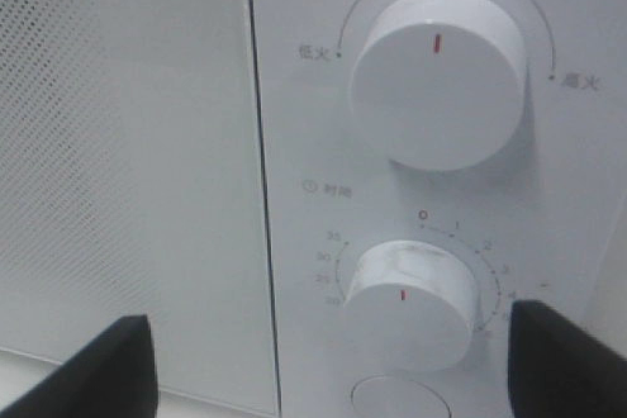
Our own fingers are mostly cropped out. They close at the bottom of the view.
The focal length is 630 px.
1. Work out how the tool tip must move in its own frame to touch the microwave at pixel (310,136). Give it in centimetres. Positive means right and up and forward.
-0.7, 3.1, 6.5
